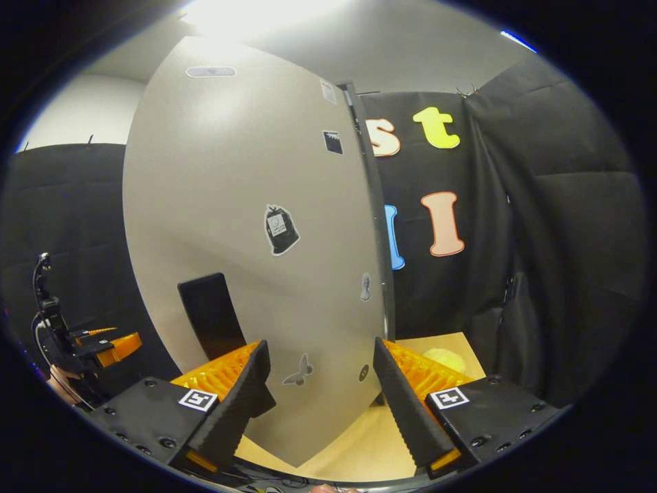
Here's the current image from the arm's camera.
Measure how far pixel column 384, row 177 and pixel column 449, row 302 are from each other.
Options: 0.657 m | 0.423 m
0.657 m
What's the z-distance of pixel column 384, row 177 from the camera?
Options: 0.810 m | 0.371 m
0.810 m
Not the pixel distance, the real one: how far is pixel column 417, row 197 from pixel column 448, row 198?
Options: 0.035 m | 0.069 m | 0.136 m | 0.267 m
0.136 m
Range to pixel column 404, row 257?
Options: 0.382 m | 0.836 m
0.836 m
Need depth of pixel column 397, row 299 from the camera.
Options: 3.358 m | 2.131 m | 0.858 m | 1.353 m
0.858 m
please estimate depth for pixel column 465, row 288
Options: 0.405 m | 0.567 m | 0.289 m | 0.794 m
0.794 m
Is pixel column 448, row 198 less than 1.9 m away from where the picture was taken?
Options: No | Yes
Yes
Pixel column 465, row 288 from pixel column 397, row 299, distance?
Options: 0.308 m | 0.555 m | 0.171 m
0.308 m
